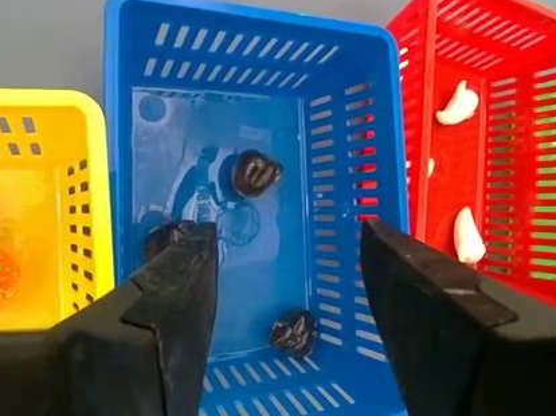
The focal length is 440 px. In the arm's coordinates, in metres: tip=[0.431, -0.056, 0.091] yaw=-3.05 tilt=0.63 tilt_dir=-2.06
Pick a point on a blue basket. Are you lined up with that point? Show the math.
Blue basket: pixel (274, 255)
Spot straight below the gripper: (192, 247)
Offset right in the image ≈ 0.040 m
Offset up in the image ≈ -0.004 m
Image right, in the arm's axes = (cos(yaw), sin(yaw)) = (cos(-3.05), sin(-3.05)) = (-0.996, -0.091)
Image up, in the arm's axes = (-sin(yaw), cos(yaw)) = (0.091, -0.996)
Move = offset right · image right + offset up · image up = 0.040 · (-0.996, -0.091) + (-0.004) · (0.091, -0.996) = (-0.040, 0.000) m
New position = tip + move = (0.431, -0.056) + (-0.040, 0.000) = (0.391, -0.056) m
Length of the move = √((-0.040)² + 0.000²) = 0.040 m
Lined up (within 0.02 m)? 0.040 ≥ 0.02, so no
